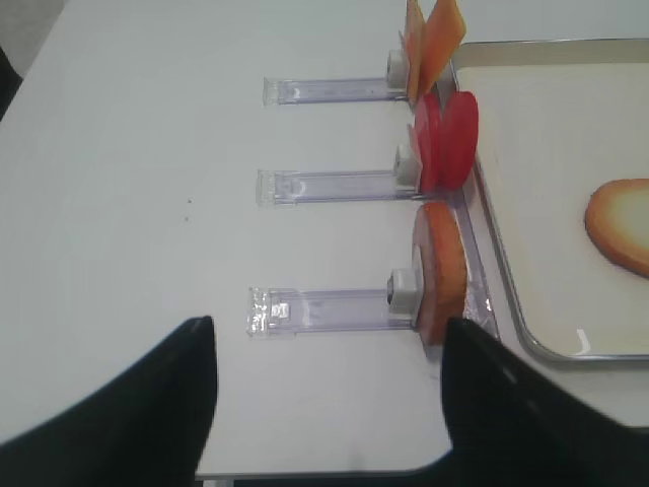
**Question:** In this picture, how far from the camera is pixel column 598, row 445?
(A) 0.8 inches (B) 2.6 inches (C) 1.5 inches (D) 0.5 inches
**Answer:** (B) 2.6 inches

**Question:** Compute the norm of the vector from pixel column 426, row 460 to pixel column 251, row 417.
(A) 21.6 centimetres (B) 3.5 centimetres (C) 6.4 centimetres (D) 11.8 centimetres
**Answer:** (D) 11.8 centimetres

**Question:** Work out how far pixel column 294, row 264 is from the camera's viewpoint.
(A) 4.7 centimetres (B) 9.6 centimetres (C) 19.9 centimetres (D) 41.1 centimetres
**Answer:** (D) 41.1 centimetres

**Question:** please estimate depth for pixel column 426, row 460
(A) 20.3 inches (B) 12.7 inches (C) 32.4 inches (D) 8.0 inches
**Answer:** (B) 12.7 inches

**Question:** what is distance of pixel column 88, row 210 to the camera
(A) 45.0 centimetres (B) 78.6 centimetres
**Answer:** (A) 45.0 centimetres

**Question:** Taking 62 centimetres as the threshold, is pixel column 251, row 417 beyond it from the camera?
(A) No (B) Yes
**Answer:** (A) No

